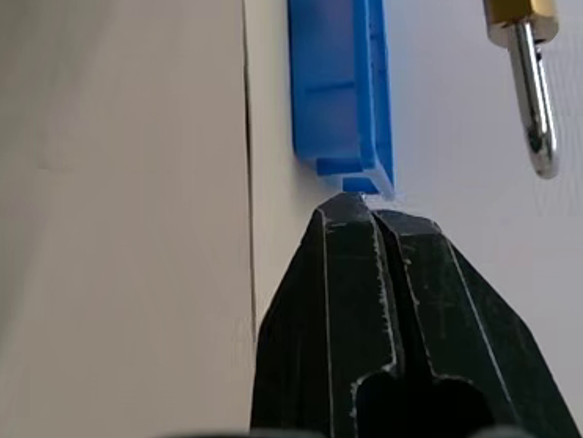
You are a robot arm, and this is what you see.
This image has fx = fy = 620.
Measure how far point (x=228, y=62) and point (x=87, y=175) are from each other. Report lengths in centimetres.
Going straight from point (x=228, y=62) to point (x=87, y=175) covers 16.0 centimetres.
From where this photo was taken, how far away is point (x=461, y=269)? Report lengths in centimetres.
From where the picture was taken, point (x=461, y=269) is about 7.1 centimetres away.
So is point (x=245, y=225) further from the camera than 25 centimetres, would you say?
Yes
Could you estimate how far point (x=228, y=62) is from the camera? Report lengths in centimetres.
Along the camera's viewing axis, point (x=228, y=62) is 31.9 centimetres out.
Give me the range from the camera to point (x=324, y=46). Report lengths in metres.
In camera coordinates, point (x=324, y=46) has a depth of 0.447 metres.
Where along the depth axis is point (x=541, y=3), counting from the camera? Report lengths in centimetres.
Along the camera's viewing axis, point (x=541, y=3) is 9.9 centimetres out.
